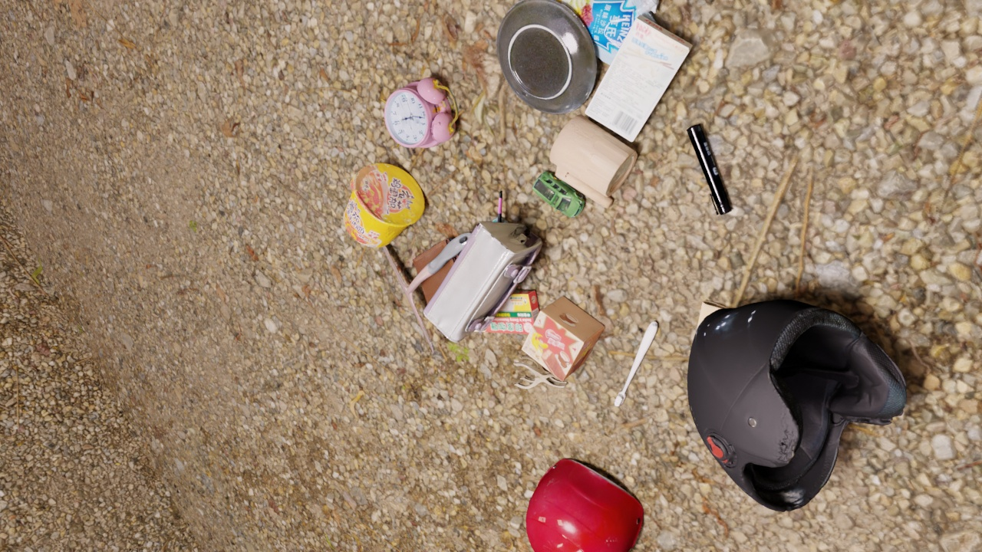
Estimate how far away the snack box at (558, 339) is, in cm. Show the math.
Edges: (582, 309), (541, 366)
Actual size ≈ 11.9 cm
Size in pixels = √((582 − 541)² + (366 − 309)²) = 70 px
Focal length ≈ 700 px
Depth = focal length × actual size / size in pixels = 700 × 11.9 / 70 = 119.0 cm
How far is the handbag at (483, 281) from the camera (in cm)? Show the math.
Edges: (520, 223), (448, 340)
Actual size ≈ 23.2 cm
Size in pixels = √((520 − 448)² + (340 − 223)²) = 137 px
Depth = focal length × actual size / size in pixels = 700 × 23.2 / 137 = 118.5 cm
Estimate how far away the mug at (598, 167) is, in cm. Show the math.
Edges: (557, 136), (624, 180)
Actual size ≈ 12.2 cm
Size in pixels = √((624 − 557)² + (180 − 136)²) = 80 px
Depth = focal length × actual size / size in pixels = 700 × 12.2 / 80 = 106.8 cm
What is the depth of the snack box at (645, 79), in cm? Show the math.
Edges: (666, 29), (606, 128)
Actual size ≈ 16.3 cm
Size in pixels = √((666 − 606)² + (128 − 29)²) = 116 px
Depth = focal length × actual size / size in pixels = 700 × 16.3 / 116 = 98.4 cm
